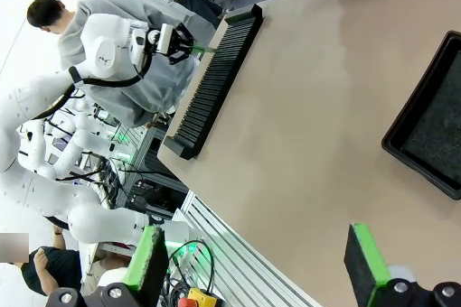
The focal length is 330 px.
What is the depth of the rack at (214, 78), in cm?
94.0
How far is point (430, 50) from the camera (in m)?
0.41
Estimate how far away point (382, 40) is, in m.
0.50
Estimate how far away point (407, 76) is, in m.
0.43
